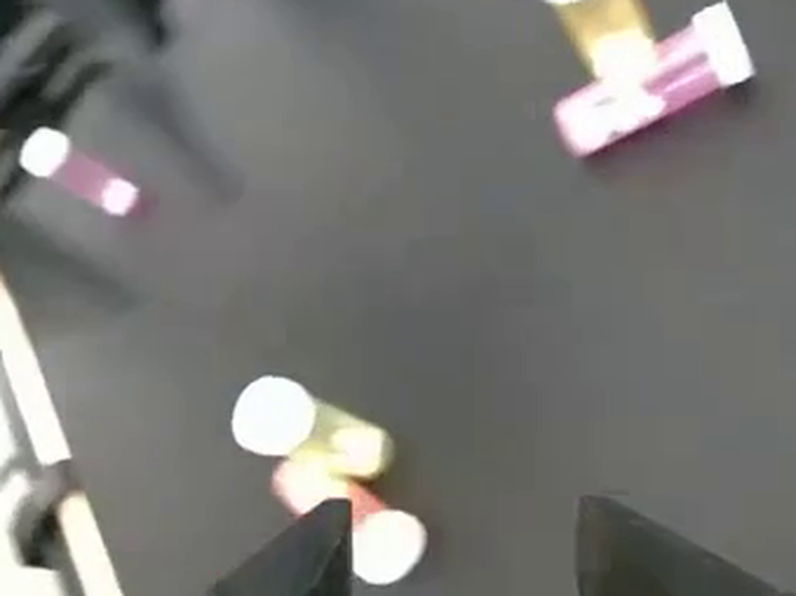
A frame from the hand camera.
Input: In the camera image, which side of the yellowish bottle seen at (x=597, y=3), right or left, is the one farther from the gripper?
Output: Right.
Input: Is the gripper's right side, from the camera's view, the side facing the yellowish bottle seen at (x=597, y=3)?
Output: Yes.
